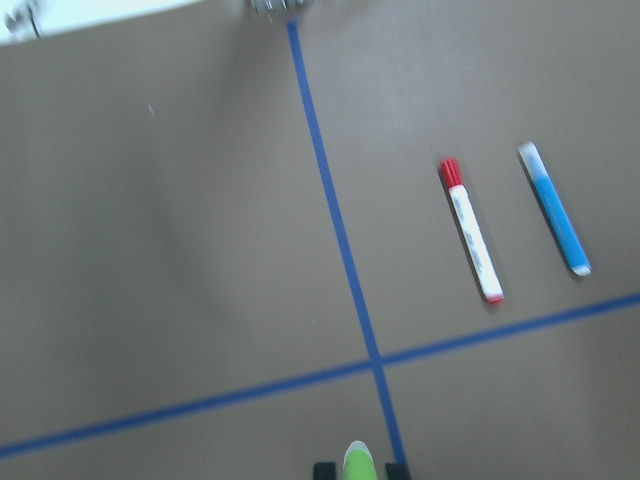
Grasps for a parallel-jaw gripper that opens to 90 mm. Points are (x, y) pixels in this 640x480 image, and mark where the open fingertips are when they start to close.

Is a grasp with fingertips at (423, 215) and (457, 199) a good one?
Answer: No

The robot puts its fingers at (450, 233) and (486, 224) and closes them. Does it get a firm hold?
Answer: Yes

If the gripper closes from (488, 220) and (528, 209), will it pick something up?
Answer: No

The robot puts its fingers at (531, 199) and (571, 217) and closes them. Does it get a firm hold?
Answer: No

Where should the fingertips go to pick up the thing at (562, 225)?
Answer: [[535, 219], [570, 208]]

